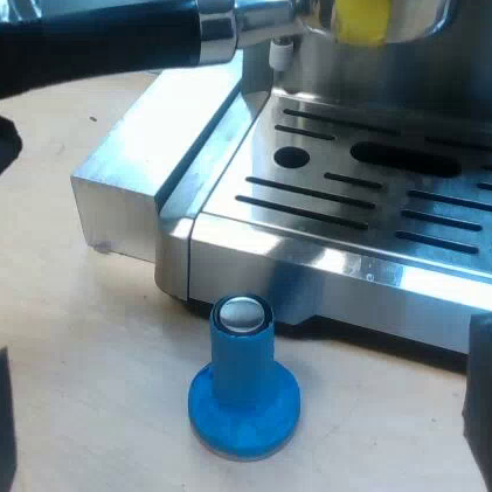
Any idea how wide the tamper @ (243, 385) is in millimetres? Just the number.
46
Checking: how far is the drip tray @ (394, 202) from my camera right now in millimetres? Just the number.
346
